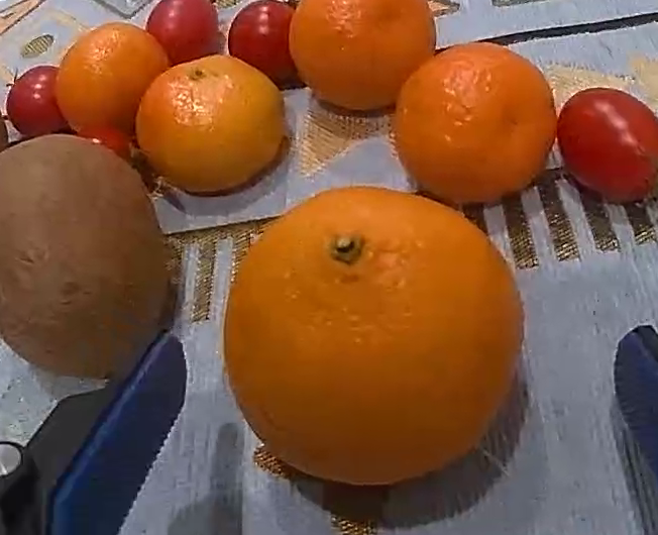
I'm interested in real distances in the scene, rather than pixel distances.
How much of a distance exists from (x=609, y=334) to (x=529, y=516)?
46 mm

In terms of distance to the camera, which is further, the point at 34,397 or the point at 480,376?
the point at 34,397

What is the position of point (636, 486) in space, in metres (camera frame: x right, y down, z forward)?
(0.061, 0.048, 0.112)

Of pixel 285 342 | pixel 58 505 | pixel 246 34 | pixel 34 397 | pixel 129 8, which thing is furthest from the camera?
pixel 129 8

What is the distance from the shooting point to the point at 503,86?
0.452 ft

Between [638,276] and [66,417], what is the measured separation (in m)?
0.126

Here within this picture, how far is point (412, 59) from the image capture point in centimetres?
17.2

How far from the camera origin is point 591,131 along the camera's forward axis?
13.9cm

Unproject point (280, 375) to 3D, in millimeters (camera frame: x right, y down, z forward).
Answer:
(-8, 18, 102)

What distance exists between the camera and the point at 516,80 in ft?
0.454

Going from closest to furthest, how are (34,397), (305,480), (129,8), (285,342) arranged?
(285,342)
(305,480)
(34,397)
(129,8)

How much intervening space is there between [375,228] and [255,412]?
0.040 metres

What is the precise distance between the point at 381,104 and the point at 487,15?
5.9 centimetres

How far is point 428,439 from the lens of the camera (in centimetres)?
10.1

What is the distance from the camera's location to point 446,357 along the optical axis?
0.097m

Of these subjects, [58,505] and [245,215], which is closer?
[58,505]

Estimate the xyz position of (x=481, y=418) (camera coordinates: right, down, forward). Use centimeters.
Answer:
(2.6, 2.7, 10.5)

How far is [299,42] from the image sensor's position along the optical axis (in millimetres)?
176

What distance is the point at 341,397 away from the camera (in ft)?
0.320

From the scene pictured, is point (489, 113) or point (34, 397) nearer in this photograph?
point (489, 113)

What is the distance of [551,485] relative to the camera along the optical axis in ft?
0.388

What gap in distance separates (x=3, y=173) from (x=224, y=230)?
0.065 meters

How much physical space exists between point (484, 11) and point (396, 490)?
16.3 centimetres
